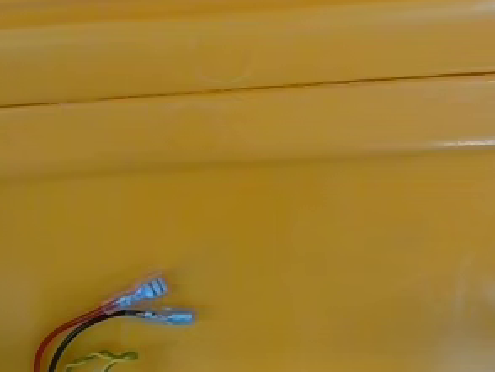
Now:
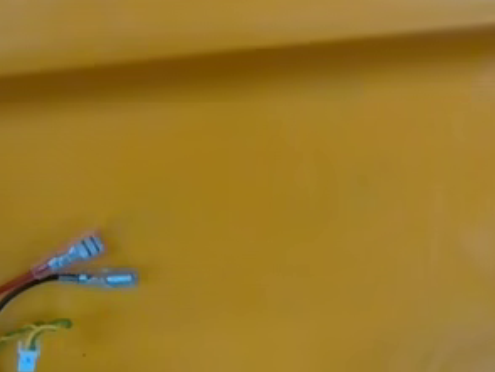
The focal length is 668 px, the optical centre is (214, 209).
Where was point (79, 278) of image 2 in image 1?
[145, 315]
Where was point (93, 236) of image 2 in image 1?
[158, 278]
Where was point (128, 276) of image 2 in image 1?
[188, 315]
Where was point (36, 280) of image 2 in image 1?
[105, 315]
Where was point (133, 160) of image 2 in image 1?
[198, 213]
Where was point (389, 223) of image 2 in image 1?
[422, 274]
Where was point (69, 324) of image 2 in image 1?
[136, 356]
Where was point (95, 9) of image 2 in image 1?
[208, 121]
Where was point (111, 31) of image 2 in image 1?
[221, 139]
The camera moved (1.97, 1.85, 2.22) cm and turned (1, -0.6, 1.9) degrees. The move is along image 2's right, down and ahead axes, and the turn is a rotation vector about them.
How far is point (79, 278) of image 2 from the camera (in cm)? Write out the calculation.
Same point in image 1: (145, 315)
Lens distortion: small
Corrected for the turn = (145, 315) rotated by (-1, 0.6, -1.9) degrees = (156, 329)
Shift in x = 156 − 79 = 77 px
Pixels from centre = 156 − 214 = -58 px
Depth = (focal length × move right − pixels from centre × move ahead) / shift = (668 × 1.97 − (-58) × 2.22) / 77 = (1315.96 − (-128.76)) / 77 = 1444.72 / 77 = 18.8 cm
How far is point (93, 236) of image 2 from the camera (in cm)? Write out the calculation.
Same point in image 1: (158, 278)
Lens distortion: small
Corrected for the turn = (158, 278) rotated by (-1, 0.6, -1.9) degrees = (167, 291)
Shift in x = 167 − 93 = 74 px
Pixels from centre = 167 − 214 = -47 px
Depth = (focal length × move right − pixels from centre × move ahead) / shift = (668 × 1.97 − (-47) × 2.22) / 74 = (1315.96 − (-104.34)) / 74 = 1420.3 / 74 = 19.2 cm
